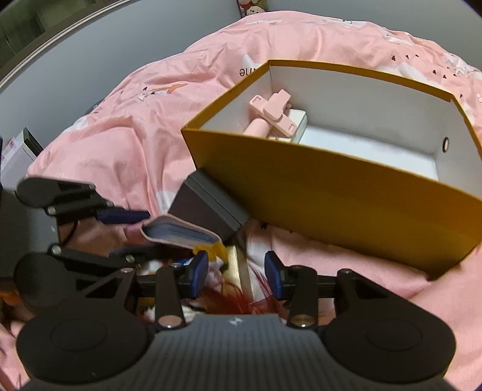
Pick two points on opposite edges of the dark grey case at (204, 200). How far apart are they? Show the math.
Physical span ≈ 7.3 cm
Opposite edges: (180, 188), (245, 223)
Span in the image = sqrt((245 - 180)^2 + (223 - 188)^2) = 74 px
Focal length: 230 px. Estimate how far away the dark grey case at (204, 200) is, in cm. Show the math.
Distance = focal length * physical span / span in the image = 230 * 7.3 / 74 = 22.7 cm
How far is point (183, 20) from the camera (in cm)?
121.3
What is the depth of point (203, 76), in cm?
46.5
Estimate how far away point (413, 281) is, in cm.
15.1
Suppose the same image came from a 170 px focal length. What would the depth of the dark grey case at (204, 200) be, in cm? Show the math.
Distance = focal length * physical span / span in the image = 170 * 7.3 / 74 = 16.8 cm
